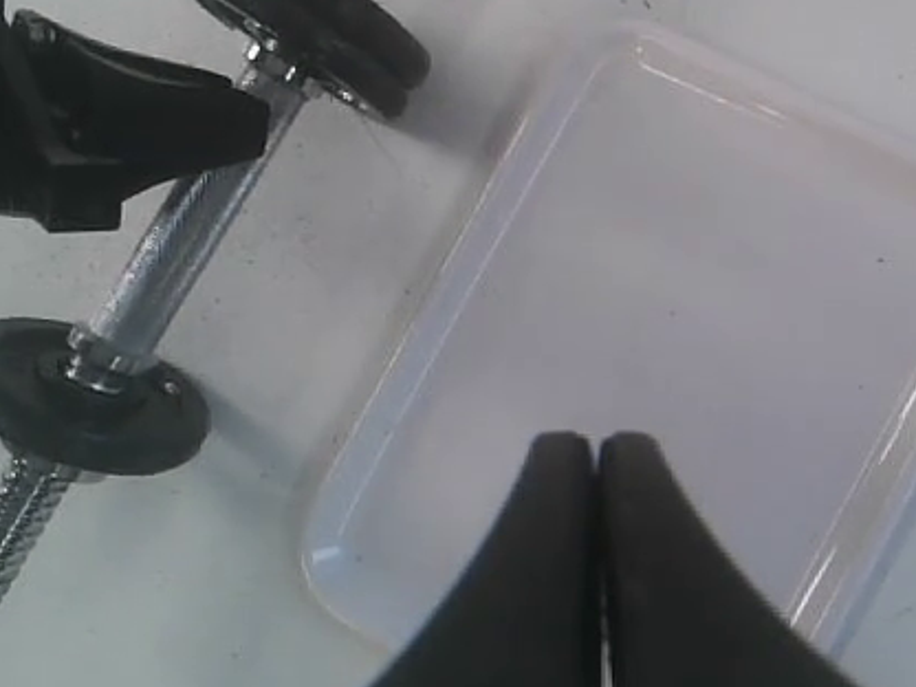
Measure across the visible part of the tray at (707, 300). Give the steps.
True span ≈ 20.7 cm
Opposite edges: (434, 278), (895, 527)
Span in pixels = √((895 − 434)² + (527 − 278)²) = 524 px
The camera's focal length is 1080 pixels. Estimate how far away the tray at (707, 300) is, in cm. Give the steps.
Distance = focal length × true span / span in pixels = 1080 × 20.7 / 524 = 42.7 cm
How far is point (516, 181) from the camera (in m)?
0.456
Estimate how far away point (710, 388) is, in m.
0.425
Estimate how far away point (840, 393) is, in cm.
41.6
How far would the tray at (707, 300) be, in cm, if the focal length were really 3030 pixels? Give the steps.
Distance = focal length × true span / span in pixels = 3030 × 20.7 / 524 = 119.7 cm
